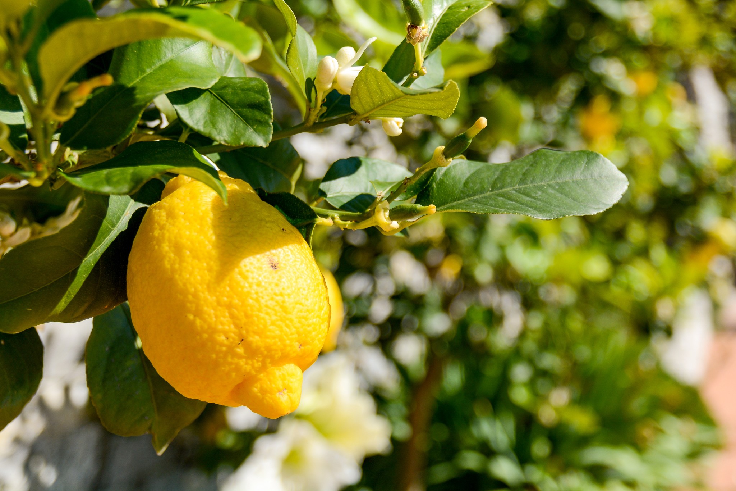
(1) Next, the distance between pixel (x=158, y=59) and the lemon @ (x=226, y=296). In cm, please.
Solution: 9.3cm.
(2) How distant is pixel (x=160, y=217) from pixel (x=225, y=131), in cm?
Solution: 4.1cm.
(3) Where along the depth axis is the lemon @ (x=226, y=296), counting from the camera, in cm?
Solution: 23.4cm.
